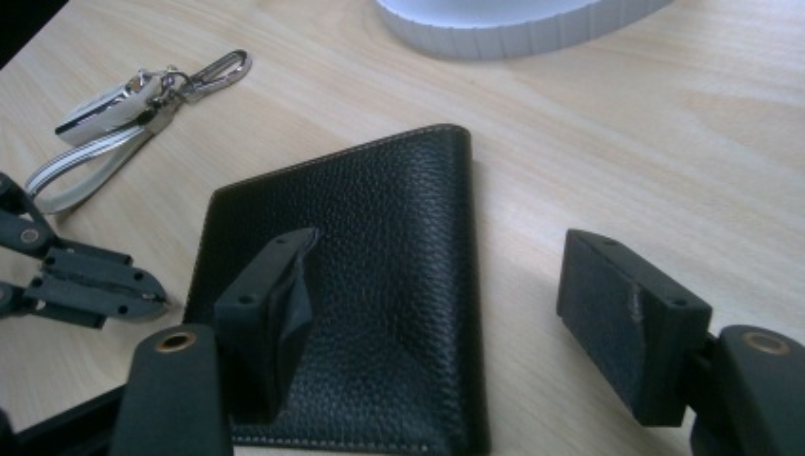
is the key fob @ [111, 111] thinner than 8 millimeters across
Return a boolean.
False

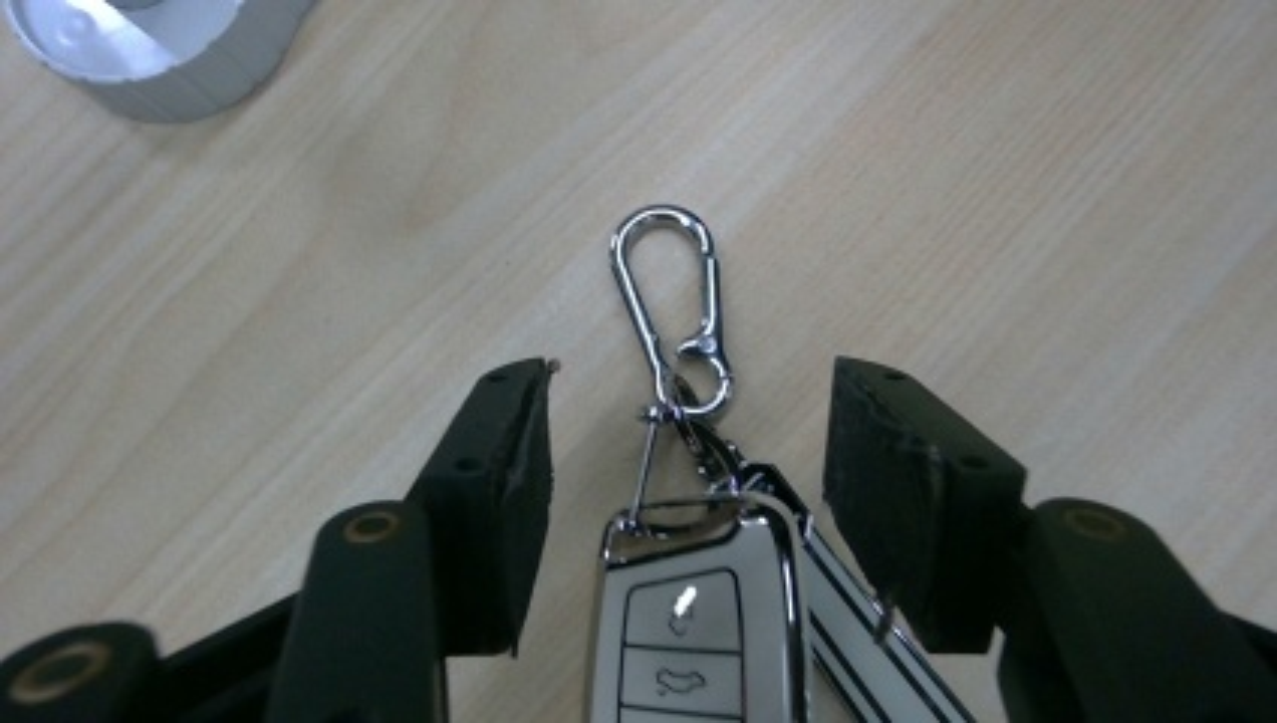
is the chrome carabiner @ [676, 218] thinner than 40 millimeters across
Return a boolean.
True

